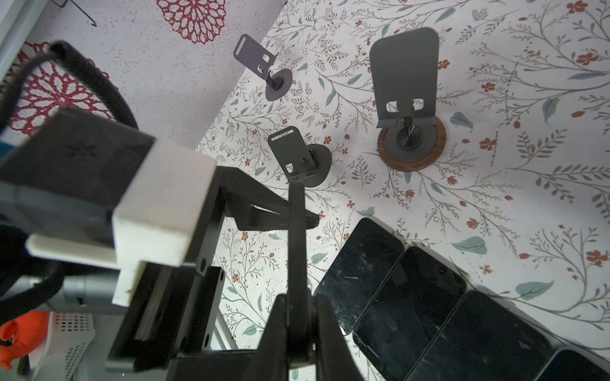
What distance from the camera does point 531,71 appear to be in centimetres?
27.6

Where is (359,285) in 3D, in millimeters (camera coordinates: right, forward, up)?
(80, 298, -132)

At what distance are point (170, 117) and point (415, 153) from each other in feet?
2.154

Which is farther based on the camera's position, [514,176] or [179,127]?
[179,127]

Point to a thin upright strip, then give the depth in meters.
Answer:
[297, 237], 0.086 meters

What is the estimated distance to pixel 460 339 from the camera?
0.231 metres

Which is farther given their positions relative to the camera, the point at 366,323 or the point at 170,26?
the point at 170,26

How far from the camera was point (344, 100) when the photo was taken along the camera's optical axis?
415 mm

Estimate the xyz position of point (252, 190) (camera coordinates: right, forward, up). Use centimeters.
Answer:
(-3.5, 14.9, -0.4)

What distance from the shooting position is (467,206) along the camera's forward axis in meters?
0.269

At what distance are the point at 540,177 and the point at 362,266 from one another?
0.228m

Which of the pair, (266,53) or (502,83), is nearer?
(502,83)

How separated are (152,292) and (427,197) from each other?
0.313 m

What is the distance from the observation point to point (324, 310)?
7.9 centimetres

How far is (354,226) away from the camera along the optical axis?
0.335 metres

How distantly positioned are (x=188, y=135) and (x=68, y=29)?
31.2 cm

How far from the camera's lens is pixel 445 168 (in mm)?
295

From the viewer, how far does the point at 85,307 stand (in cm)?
11.6
